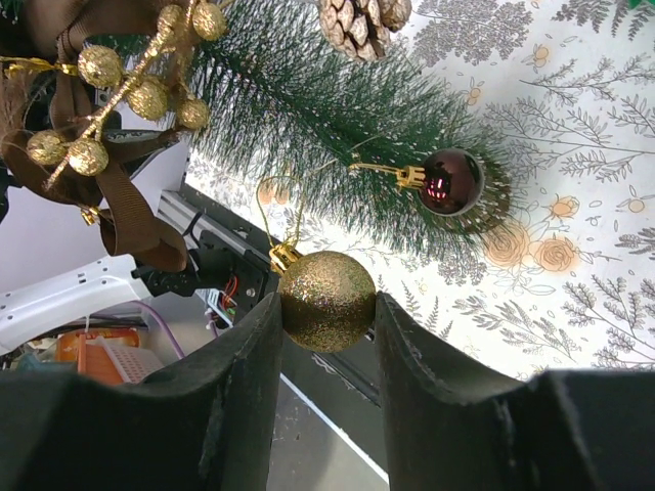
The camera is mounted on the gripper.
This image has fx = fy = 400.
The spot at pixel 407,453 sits 79 mm from the camera.
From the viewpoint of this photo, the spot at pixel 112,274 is 518 mm away.
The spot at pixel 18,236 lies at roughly 694 mm from the camera.
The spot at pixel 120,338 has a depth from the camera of 835 mm.
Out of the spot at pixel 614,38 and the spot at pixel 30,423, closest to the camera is the spot at pixel 30,423.
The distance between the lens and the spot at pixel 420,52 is 420 mm.
